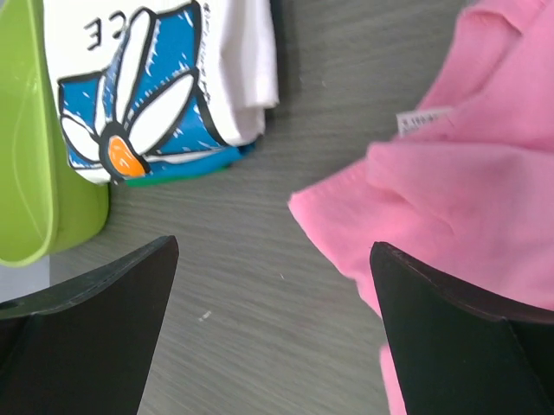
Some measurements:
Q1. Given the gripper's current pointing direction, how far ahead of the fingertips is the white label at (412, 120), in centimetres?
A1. approx. 8.2 cm

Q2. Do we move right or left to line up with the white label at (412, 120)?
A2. right

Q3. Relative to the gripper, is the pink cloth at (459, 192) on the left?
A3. no

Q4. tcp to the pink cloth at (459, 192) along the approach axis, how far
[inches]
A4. approx. 1.4 in

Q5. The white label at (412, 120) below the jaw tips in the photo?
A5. no

